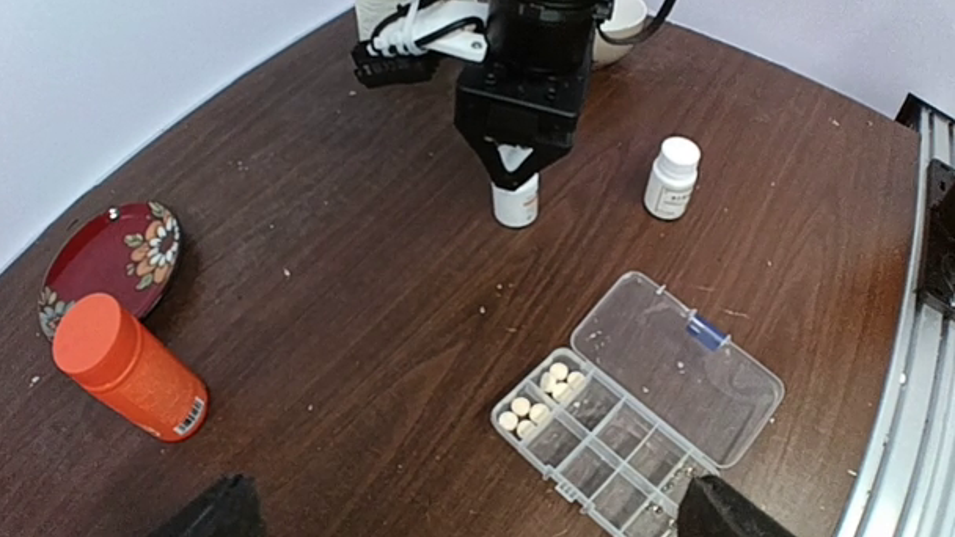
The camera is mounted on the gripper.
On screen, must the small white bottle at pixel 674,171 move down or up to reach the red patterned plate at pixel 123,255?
Down.
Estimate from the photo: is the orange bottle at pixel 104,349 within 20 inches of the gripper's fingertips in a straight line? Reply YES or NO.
YES.
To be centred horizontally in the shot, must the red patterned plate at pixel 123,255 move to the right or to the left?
Right.
